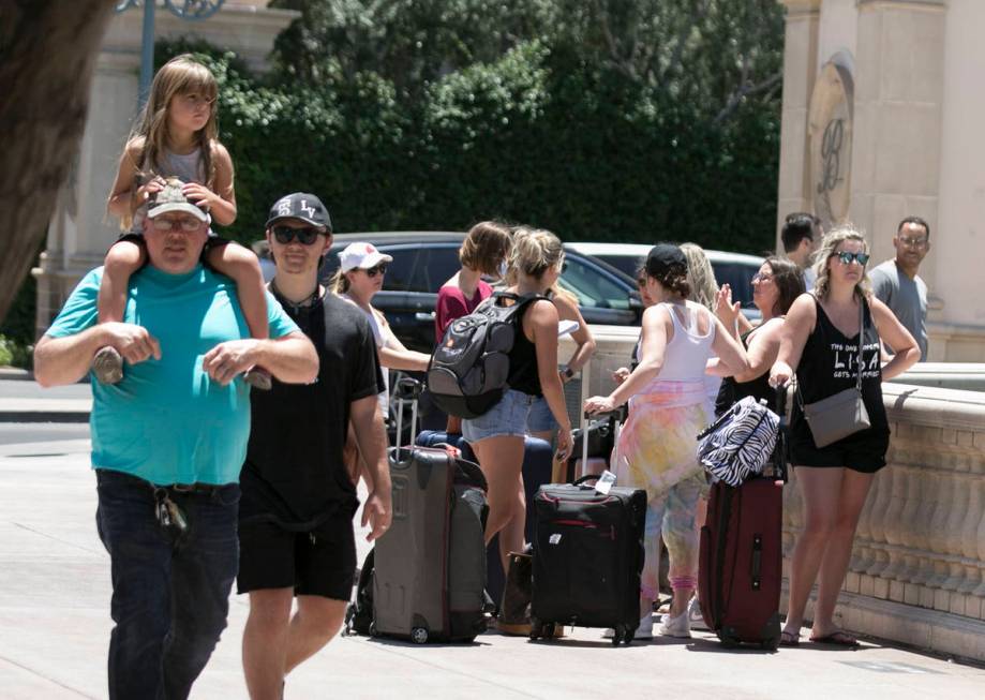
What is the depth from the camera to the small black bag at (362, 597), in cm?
1668.7
